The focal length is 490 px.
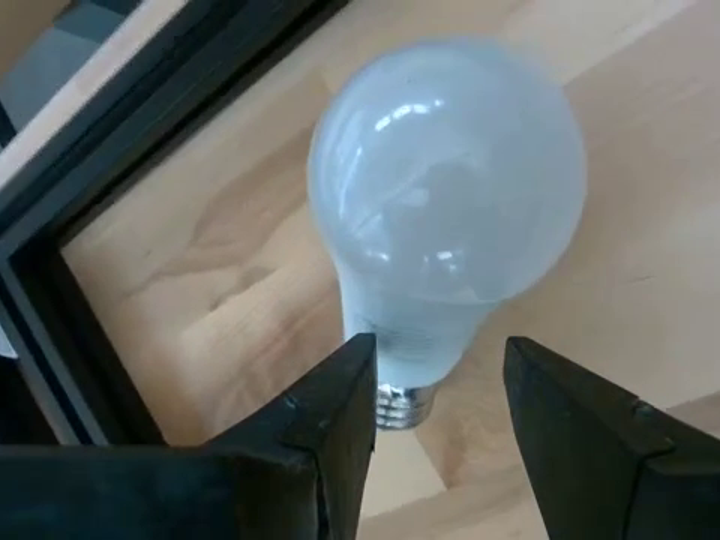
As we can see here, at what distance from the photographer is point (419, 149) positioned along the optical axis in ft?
0.293

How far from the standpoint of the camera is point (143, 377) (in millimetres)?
182

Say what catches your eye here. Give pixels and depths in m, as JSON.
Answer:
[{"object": "lightbulb", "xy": [446, 197], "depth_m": 0.091}]

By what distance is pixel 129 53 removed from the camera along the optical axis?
0.160 metres

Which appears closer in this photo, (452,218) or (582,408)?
(582,408)

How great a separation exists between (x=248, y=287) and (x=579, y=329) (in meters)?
0.097

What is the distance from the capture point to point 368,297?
0.350 feet

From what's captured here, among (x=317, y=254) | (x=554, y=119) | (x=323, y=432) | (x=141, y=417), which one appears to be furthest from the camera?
(x=141, y=417)

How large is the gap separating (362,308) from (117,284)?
4.29 inches

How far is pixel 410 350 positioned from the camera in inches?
4.58

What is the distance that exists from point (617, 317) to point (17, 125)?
0.213 m

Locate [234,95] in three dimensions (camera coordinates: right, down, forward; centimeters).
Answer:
(-3.6, -5.1, 14.4)

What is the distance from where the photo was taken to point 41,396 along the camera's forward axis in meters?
0.177

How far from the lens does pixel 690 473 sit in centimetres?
4.9

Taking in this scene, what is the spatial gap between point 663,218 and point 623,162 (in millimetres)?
16

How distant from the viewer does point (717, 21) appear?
10.1cm

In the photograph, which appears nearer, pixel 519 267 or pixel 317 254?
pixel 519 267

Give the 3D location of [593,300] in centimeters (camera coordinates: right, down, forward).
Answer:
(5.8, 0.8, 11.8)
